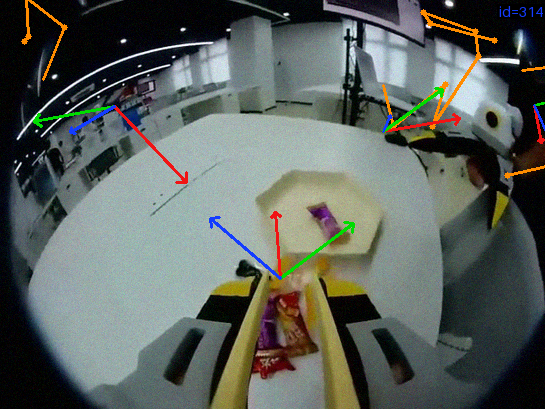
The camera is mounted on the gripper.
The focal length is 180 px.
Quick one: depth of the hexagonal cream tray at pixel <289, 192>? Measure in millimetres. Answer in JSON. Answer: {"estimate_mm": 359}
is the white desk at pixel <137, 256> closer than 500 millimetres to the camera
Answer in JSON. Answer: {"estimate": true}
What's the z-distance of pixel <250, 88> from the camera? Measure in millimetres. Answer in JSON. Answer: {"estimate_mm": 3022}
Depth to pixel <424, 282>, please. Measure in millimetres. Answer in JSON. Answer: {"estimate_mm": 195}
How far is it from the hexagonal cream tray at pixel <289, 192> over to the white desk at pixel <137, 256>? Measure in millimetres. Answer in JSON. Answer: {"estimate_mm": 339}
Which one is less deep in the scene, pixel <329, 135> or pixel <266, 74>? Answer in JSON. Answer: {"estimate": "pixel <329, 135>"}
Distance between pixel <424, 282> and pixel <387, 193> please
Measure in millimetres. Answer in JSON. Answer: {"estimate_mm": 214}
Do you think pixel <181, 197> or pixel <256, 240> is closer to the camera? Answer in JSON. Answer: {"estimate": "pixel <256, 240>"}
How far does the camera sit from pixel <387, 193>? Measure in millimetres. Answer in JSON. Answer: {"estimate_mm": 355}
